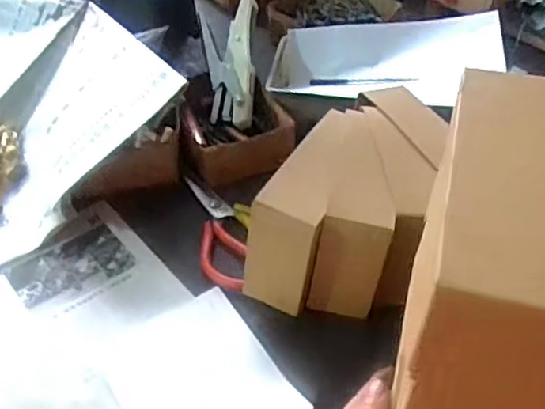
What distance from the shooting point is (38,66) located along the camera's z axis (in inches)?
31.63

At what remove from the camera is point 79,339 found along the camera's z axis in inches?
21.66

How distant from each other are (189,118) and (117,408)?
37.8 cm

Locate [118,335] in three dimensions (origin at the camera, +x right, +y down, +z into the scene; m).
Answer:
(-0.137, 0.116, 0.551)

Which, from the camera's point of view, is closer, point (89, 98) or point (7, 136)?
point (89, 98)

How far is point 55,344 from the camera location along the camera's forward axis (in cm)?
54.6

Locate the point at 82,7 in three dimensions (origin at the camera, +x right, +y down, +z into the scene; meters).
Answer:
(-0.245, -0.254, 0.808)

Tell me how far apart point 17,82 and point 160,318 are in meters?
0.421

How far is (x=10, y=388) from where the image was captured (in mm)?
509

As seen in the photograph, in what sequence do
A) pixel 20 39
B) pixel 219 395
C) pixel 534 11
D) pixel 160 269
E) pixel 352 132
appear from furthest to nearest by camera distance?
pixel 534 11 > pixel 20 39 > pixel 160 269 > pixel 352 132 > pixel 219 395

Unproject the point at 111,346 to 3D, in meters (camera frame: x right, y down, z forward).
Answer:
(-0.140, 0.125, 0.541)

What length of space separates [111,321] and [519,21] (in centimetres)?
179.4

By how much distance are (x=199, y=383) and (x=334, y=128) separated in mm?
249

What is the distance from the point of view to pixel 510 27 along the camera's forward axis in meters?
1.976

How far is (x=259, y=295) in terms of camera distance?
0.537 metres

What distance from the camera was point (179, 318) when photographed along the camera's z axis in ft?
1.840

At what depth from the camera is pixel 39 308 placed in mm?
583

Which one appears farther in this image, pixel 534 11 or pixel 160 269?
pixel 534 11

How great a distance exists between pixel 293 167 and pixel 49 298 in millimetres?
273

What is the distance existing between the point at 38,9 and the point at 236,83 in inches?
12.50

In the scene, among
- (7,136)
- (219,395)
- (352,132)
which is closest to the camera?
(219,395)

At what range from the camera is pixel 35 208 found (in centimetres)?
67.2
